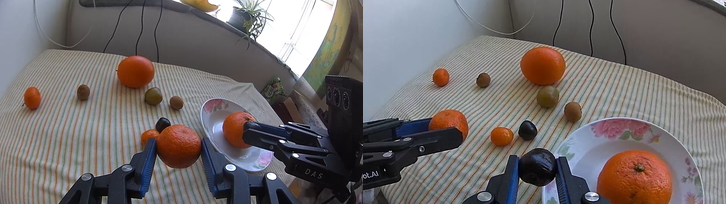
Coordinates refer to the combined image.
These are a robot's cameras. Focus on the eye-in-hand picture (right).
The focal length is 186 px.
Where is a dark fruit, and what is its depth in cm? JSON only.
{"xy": [537, 170], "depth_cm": 11.6}
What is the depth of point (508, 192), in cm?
9.1
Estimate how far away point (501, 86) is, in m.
0.337
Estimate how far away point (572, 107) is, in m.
0.255
